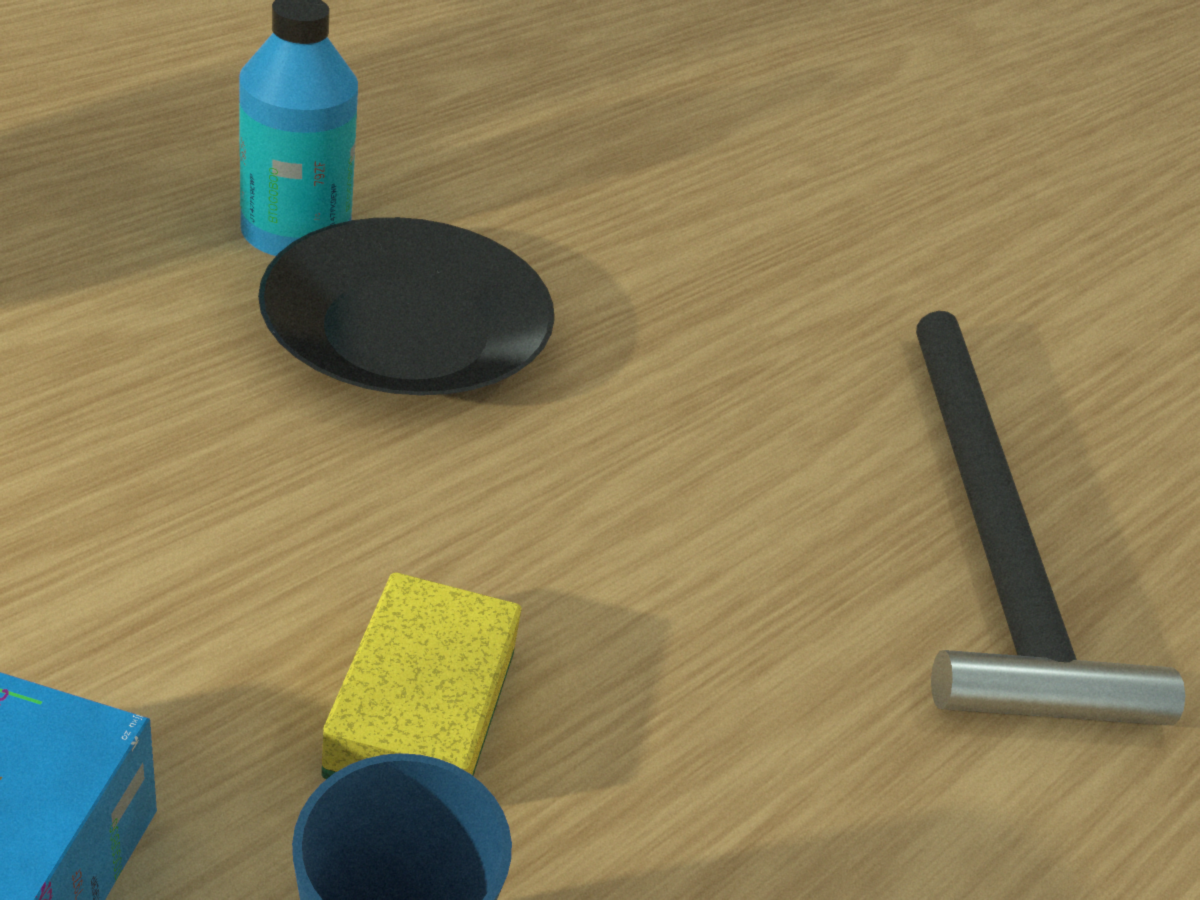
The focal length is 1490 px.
**Question:** what is distance between the plate @ (406, 306) and the hammer @ (1021, 581)
**Answer:** Approximately 36.1 cm.

**Question:** Check: the sponge @ (423, 676) nearer than 80 cm to camera?
**Answer:** yes

**Question:** which is nearer, the surface at (330, 724) or the plate @ (406, 306)
**Answer:** The surface at (330, 724).

**Question:** Find the distance between the hammer @ (1021, 581) and the camera.
**Answer:** About 71.6 cm from the camera.

